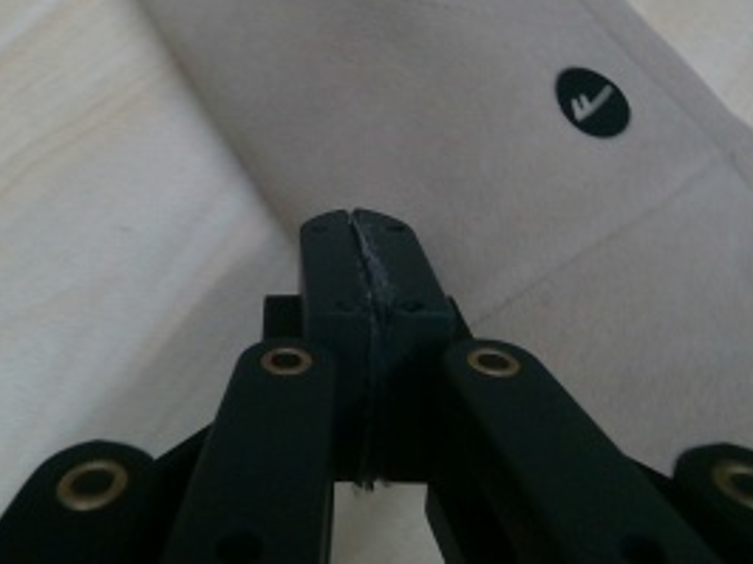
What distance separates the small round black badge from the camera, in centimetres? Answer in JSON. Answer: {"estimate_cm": 11.1}
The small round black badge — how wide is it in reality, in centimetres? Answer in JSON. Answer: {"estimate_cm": 1.6}
